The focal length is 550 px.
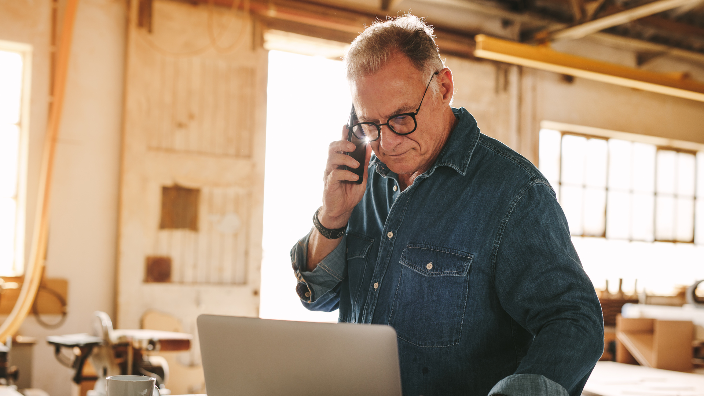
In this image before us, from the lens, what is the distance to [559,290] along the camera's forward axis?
108 centimetres

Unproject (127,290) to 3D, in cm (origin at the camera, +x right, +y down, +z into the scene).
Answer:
(-174, 72, 428)

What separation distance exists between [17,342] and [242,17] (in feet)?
9.96

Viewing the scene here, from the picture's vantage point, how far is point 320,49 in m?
5.25

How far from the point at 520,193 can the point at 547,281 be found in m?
0.22

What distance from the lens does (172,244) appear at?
446 cm

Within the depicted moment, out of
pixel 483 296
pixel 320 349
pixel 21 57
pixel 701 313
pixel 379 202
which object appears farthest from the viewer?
pixel 21 57

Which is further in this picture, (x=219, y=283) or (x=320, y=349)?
(x=219, y=283)

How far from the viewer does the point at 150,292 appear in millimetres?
4336

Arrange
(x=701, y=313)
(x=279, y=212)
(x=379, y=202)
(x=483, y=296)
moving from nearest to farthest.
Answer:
1. (x=483, y=296)
2. (x=379, y=202)
3. (x=701, y=313)
4. (x=279, y=212)

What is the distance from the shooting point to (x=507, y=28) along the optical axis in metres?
6.06

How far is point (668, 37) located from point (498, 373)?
22.8 feet

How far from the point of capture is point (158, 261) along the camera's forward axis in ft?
14.4

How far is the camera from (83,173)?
4273mm

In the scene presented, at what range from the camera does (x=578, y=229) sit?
258 inches

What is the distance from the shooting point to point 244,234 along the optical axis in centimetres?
468

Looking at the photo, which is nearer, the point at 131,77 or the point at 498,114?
the point at 131,77

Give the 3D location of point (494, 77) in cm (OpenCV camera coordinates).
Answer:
(152, -129, 588)

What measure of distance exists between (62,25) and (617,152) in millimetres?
6154

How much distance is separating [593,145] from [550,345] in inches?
247

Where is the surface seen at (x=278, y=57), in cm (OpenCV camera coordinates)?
(-71, -135, 530)

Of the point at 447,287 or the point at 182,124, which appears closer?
the point at 447,287

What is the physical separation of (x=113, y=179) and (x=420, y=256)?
3.66 metres
